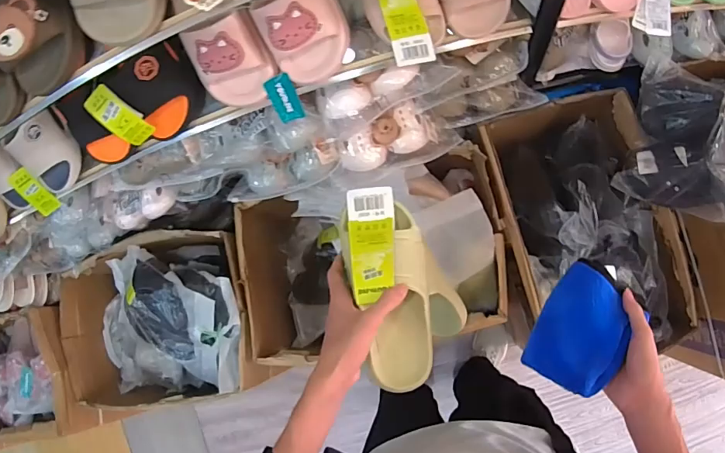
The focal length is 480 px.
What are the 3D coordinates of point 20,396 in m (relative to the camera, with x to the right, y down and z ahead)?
(-1.018, 0.473, 1.070)

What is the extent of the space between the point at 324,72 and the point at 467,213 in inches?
15.43

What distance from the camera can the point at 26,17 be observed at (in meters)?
0.382

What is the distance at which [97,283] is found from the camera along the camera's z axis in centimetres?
129.3

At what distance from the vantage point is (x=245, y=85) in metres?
0.675

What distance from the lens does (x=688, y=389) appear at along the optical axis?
4.426 feet

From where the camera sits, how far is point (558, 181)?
3.159 ft

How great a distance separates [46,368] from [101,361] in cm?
18.7

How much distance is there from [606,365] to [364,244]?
1.023 ft

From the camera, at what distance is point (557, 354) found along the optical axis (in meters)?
0.489

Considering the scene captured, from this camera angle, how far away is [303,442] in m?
0.461

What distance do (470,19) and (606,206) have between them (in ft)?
1.982

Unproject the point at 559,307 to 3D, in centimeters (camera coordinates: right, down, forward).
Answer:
(23.0, 9.1, 51.5)

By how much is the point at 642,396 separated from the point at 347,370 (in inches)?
12.78

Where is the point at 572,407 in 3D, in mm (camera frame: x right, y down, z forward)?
(766, 650, 1523)

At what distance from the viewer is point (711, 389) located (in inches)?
52.58

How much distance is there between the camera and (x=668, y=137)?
2.277ft
